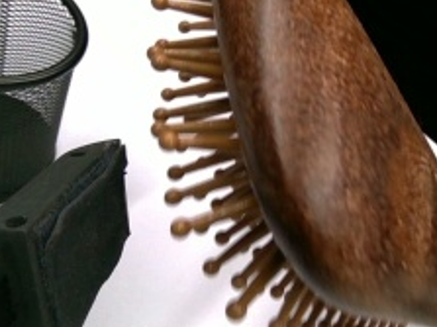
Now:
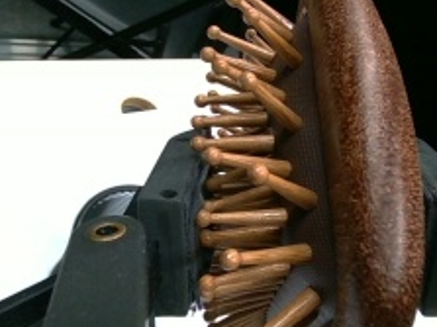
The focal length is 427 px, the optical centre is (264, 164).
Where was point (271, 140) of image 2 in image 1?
moved
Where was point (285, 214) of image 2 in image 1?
moved
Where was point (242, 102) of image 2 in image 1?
moved
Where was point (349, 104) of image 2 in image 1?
moved
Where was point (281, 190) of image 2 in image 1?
moved
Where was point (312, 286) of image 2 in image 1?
on the gripper
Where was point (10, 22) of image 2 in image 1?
out of view
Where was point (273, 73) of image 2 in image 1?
moved
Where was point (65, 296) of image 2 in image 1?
on the gripper
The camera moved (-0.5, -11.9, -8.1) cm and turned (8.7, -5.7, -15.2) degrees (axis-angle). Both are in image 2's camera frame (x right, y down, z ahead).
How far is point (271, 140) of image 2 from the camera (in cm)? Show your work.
Same point in image 1: it moved, so can't triangulate
Depth ≈ 9.9 cm
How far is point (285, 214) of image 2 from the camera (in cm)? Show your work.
Same point in image 1: it moved, so can't triangulate
Depth ≈ 8.9 cm
